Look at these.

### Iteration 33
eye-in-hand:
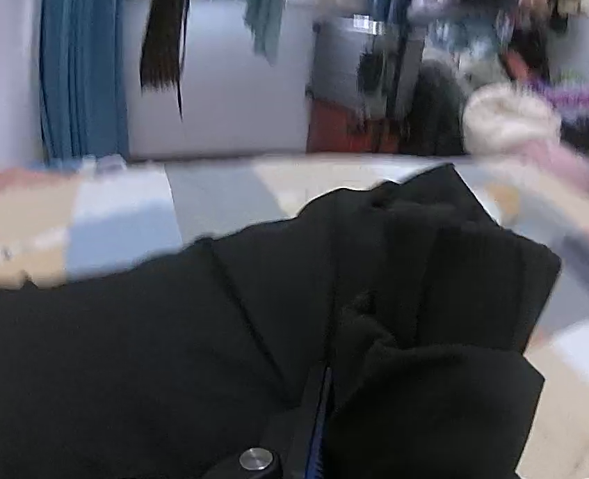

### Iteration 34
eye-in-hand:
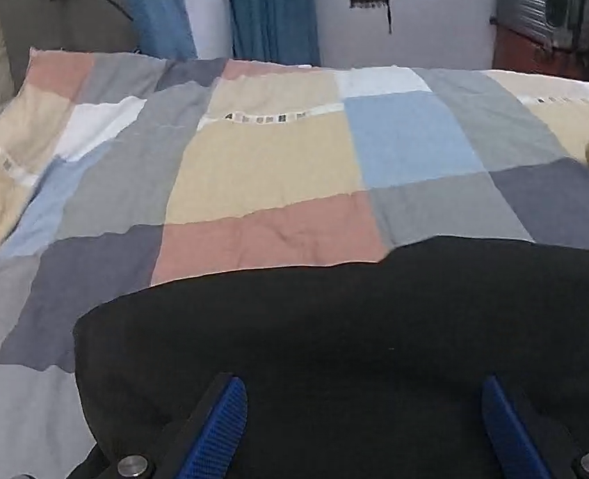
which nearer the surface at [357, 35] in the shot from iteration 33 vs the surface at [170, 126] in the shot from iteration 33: The surface at [357, 35] in the shot from iteration 33.
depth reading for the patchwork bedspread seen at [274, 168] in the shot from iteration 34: 0.55 m.
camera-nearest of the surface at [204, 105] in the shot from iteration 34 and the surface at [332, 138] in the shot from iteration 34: The surface at [332, 138] in the shot from iteration 34.
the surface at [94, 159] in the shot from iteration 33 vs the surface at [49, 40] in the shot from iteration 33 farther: The surface at [94, 159] in the shot from iteration 33.
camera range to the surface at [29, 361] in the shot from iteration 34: 0.34 m.
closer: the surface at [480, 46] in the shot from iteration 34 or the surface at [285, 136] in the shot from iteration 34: The surface at [285, 136] in the shot from iteration 34.
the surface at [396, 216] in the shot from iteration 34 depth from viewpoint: 0.46 m.
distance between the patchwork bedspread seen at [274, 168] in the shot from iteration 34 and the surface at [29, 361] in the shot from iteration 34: 0.37 m.
